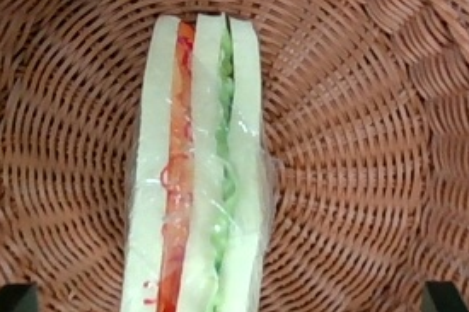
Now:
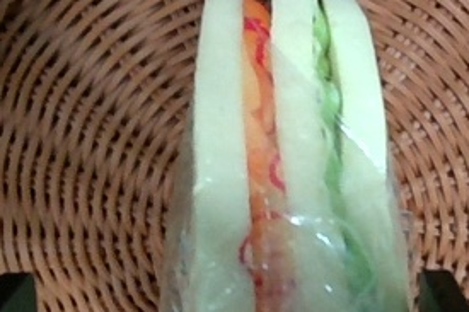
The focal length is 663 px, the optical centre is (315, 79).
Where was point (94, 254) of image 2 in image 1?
[88, 192]
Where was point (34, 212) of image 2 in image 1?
[49, 163]
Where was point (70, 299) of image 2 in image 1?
[72, 222]
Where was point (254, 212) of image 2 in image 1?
[172, 153]
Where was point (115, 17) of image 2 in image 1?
[100, 34]
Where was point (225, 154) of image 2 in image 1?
[158, 120]
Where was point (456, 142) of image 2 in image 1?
[328, 119]
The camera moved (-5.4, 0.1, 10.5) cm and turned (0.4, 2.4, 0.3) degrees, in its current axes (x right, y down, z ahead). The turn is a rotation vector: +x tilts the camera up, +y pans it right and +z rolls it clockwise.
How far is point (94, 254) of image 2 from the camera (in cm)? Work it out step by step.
Match in image 1: (88, 192)
Lens distortion: small
With the camera's turn undone = (88, 192) rotated by (-0.4, -2.4, -0.3) degrees = (57, 200)
Parallax in y = 200 − 254 = -54 px
Pixels from centre = 200 − 79 = 121 px
Depth = (focal length × move down − pixels from centre × move ahead) ÷ parallax = (663 × 0.1 − 121 × 10.5) ÷ (-54) = (66.3 − 1270.5) ÷ (-54) = -1204.2 ÷ (-54) = 22.3 cm
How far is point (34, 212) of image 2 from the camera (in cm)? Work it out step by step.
Match in image 1: (49, 163)
Lens distortion: small
With the camera's turn undone = (49, 163) rotated by (-0.4, -2.4, -0.3) degrees = (16, 171)
Parallax in y = 171 − 212 = -41 px
Pixels from centre = 171 − 79 = 92 px
Depth = (focal length × move down − pixels from centre × move ahead) ÷ parallax = (663 × 0.1 − 92 × 10.5) ÷ (-41) = (66.3 − 966) ÷ (-41) = -899.7 ÷ (-41) = 21.9 cm
